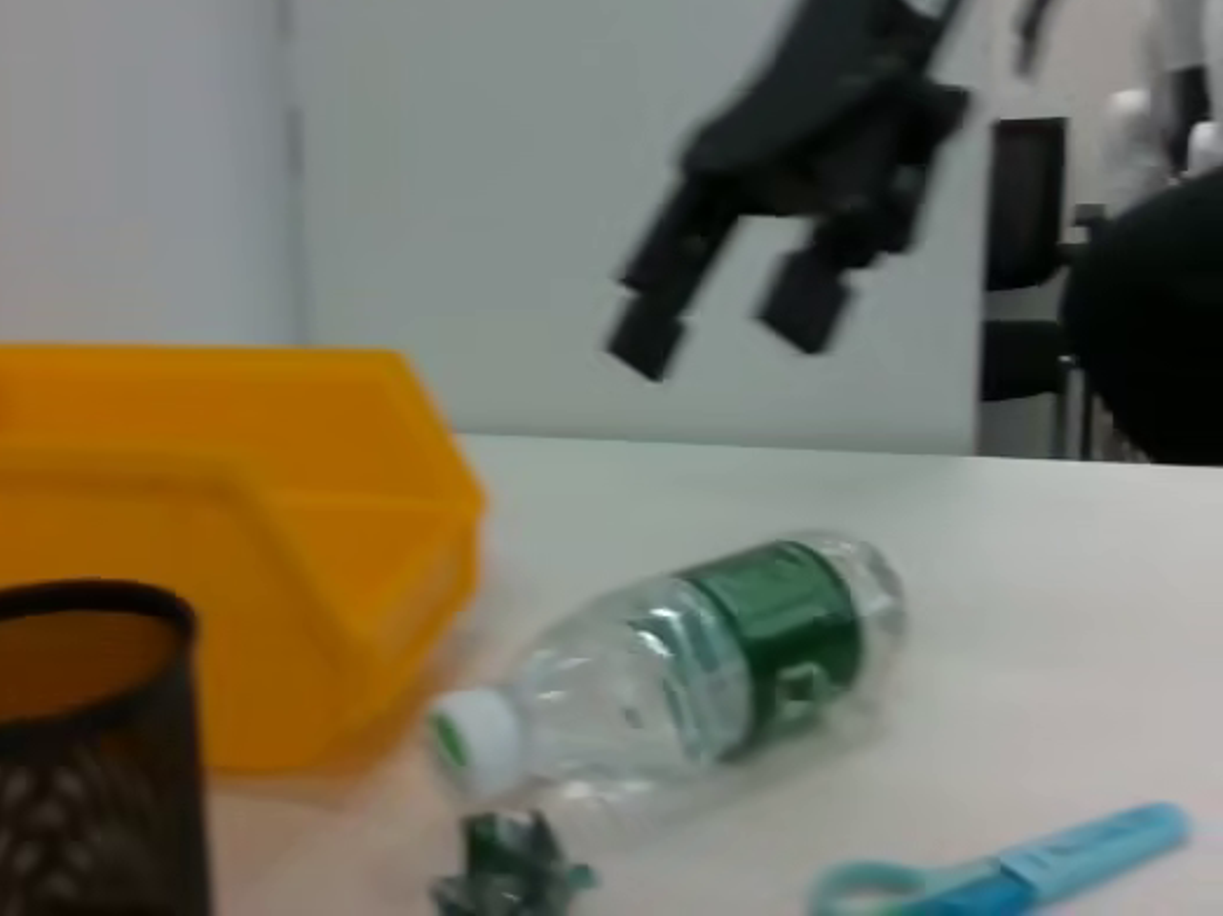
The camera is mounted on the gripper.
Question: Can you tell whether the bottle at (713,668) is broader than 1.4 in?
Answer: Yes.

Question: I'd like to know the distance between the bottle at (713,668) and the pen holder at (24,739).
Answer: About 8.7 in.

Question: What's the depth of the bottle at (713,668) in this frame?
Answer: About 17.5 in.

